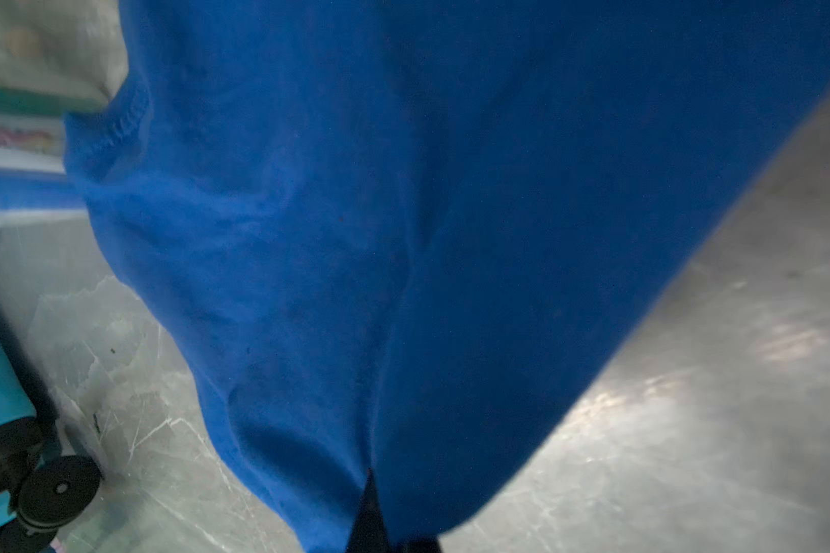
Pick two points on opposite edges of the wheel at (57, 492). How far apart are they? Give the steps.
True size: about 5.7 cm
Edges: (40, 466), (75, 518)
Size in pixels = sqrt((75 - 40)^2 + (518 - 466)^2) = 63 px
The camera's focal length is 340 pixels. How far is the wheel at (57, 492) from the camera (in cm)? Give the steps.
Depth = focal length * true size / size in pixels = 340 * 5.7 / 63 = 30.8 cm
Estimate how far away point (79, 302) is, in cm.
27.3
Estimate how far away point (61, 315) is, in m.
0.299
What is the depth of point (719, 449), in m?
0.099
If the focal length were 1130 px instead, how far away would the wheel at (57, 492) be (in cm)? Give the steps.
Depth = focal length * true size / size in pixels = 1130 * 5.7 / 63 = 102.2 cm
